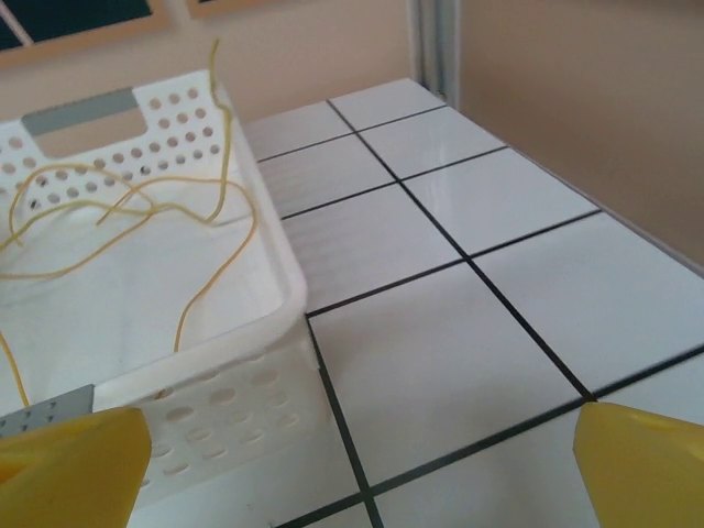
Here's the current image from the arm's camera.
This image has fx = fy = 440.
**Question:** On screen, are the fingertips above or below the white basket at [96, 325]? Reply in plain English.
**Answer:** In the frame, the fingertips are below the white basket at [96, 325].

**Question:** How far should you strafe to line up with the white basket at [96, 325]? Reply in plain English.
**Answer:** About 15.5 centimeters to the left.

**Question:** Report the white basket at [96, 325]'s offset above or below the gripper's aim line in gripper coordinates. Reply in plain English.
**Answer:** You'd move 7.2 centimeters down.

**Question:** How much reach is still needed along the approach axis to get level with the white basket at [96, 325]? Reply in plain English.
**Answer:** The white basket at [96, 325]: 14.6 centimeters.

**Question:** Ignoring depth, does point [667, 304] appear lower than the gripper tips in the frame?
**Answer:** No.

